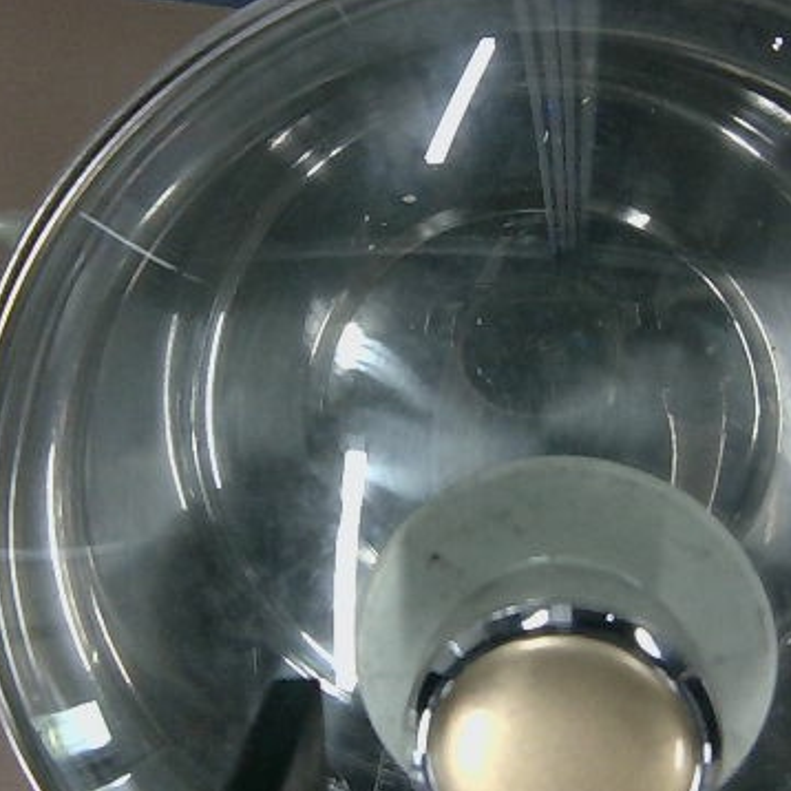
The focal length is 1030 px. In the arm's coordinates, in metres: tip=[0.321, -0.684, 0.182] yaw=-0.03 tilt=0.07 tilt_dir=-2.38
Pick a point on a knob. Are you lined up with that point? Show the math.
Knob: at (564, 756)
Spot straight below the gripper: (555, 716)
Error right in the picture ~ 0.001 m
Error up in the picture ~ 0.003 m
Picture right, in the arm's axes = (cos(yaw), sin(yaw)) = (cos(-0.03), sin(-0.03)) = (1.000, -0.030)
Picture up, in the arm's axes = (-sin(yaw), cos(yaw)) = (0.030, 1.000)
Move = error right * picture right + error up * picture up = 0.001 * (1.000, -0.030) + 0.003 * (0.030, 1.000) = (0.001, 0.003) m
New position = tip + move = (0.321, -0.684) + (0.001, 0.003) = (0.322, -0.681) m
Length of the move = sqrt(0.001**2 + 0.003**2) = 0.003 m
Lined up (within 0.02 m)? 0.003 < 0.02, so yes
